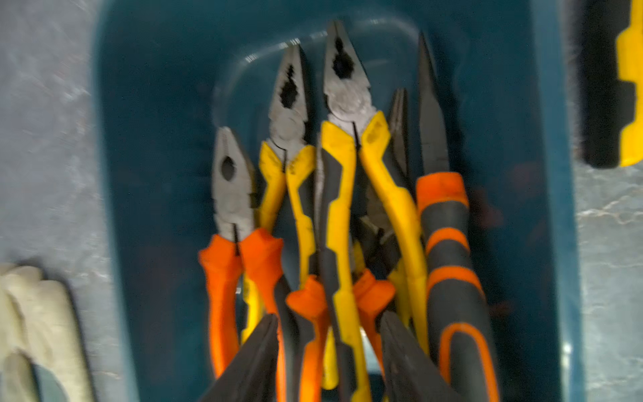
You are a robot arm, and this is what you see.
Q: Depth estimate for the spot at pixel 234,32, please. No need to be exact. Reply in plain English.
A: The spot at pixel 234,32 has a depth from the camera of 136 mm.
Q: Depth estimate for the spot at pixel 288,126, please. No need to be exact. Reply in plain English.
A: The spot at pixel 288,126 has a depth from the camera of 127 mm.
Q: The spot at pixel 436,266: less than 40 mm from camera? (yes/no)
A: No.
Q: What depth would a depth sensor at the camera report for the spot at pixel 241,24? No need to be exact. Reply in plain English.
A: The camera depth at the spot at pixel 241,24 is 133 mm.
